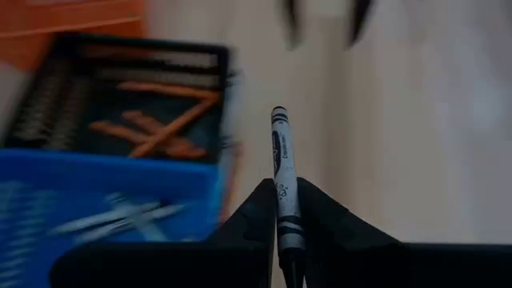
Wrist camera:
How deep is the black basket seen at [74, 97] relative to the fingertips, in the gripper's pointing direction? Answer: ~139 mm
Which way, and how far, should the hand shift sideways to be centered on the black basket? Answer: 180 mm left
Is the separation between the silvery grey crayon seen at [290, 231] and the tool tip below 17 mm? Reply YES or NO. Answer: NO
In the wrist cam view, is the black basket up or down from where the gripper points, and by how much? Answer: 15 mm up
